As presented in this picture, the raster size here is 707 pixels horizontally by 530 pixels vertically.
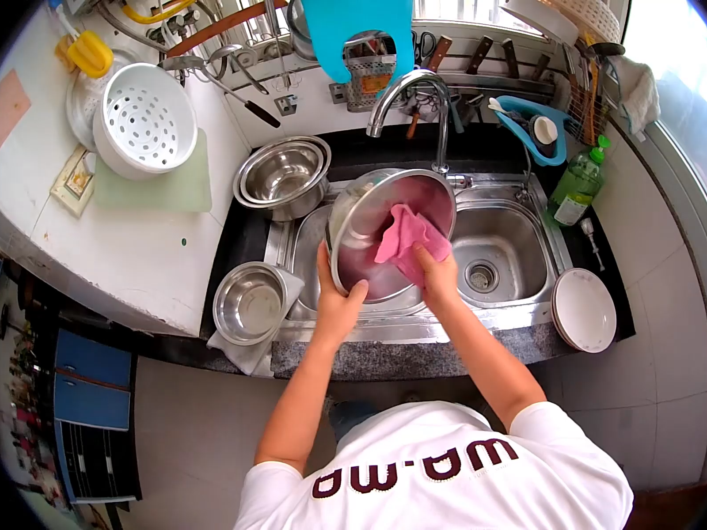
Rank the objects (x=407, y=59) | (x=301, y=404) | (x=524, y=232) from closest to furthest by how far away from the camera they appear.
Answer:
(x=301, y=404) → (x=407, y=59) → (x=524, y=232)

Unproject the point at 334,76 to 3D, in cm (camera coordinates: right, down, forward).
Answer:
(-4.0, -35.2, 41.8)

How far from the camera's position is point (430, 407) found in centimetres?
38.5

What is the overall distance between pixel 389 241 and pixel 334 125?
20.26 inches

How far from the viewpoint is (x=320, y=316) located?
365 millimetres

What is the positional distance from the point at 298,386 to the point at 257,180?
56.9cm

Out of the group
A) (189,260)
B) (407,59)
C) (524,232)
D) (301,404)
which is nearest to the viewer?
(301,404)

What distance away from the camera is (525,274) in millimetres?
679

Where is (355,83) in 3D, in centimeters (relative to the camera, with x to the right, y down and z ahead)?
(0.0, -45.0, 56.3)

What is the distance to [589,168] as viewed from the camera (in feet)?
1.397

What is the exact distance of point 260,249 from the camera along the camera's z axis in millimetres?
721

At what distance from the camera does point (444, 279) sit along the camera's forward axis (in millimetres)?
400

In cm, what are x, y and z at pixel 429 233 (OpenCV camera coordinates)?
(12.3, -5.1, 42.8)

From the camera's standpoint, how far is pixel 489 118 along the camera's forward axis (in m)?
0.670

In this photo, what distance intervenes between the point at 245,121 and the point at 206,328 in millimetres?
626

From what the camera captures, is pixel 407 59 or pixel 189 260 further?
pixel 189 260

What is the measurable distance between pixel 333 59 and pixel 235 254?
1.828ft

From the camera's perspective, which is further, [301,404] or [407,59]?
[407,59]

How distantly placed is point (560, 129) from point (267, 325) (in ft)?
2.822

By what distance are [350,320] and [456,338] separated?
0.542ft

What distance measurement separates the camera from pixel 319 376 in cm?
35.0

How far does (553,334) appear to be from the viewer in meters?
0.475

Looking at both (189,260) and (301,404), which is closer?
(301,404)
